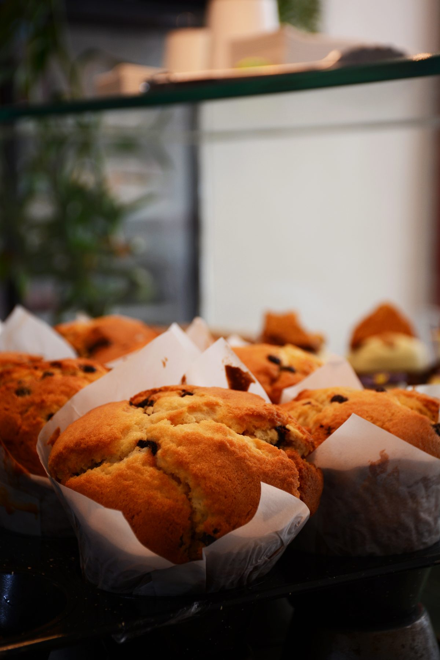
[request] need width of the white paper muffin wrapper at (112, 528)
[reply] 3.4 inches
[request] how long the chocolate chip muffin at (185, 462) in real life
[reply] 3.9 inches
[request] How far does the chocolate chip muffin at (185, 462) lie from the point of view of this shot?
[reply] 14.7 inches
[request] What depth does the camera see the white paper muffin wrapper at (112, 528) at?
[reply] 14.4 inches
